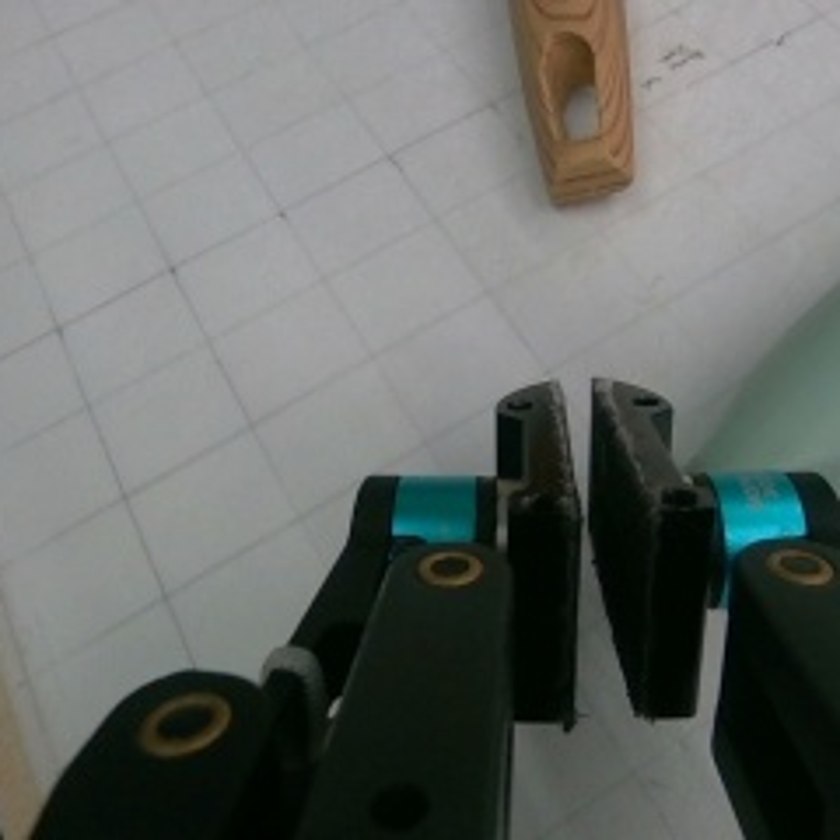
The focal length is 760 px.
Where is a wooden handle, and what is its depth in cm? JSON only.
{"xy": [593, 61], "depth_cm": 13.8}
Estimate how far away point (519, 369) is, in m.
0.130
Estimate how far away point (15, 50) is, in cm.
17.4
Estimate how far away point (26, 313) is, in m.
0.144
